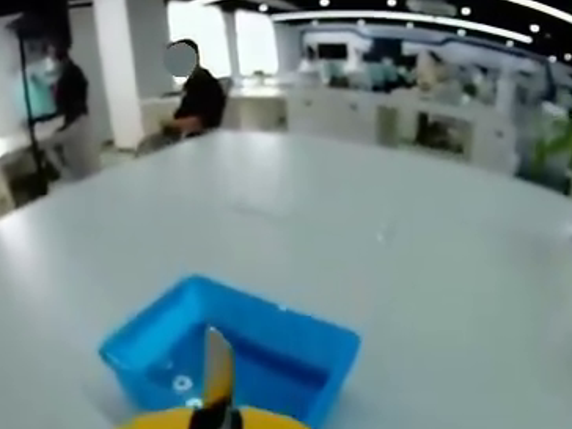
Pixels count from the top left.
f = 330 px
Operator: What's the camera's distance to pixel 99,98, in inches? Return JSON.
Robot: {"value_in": 152.4}
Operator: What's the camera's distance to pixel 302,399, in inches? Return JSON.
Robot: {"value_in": 9.5}
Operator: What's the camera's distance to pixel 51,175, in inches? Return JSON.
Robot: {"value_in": 75.1}
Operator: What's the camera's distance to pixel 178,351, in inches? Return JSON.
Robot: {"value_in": 11.0}
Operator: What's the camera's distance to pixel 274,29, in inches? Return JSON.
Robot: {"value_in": 212.1}
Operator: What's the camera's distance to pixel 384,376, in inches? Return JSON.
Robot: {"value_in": 10.5}
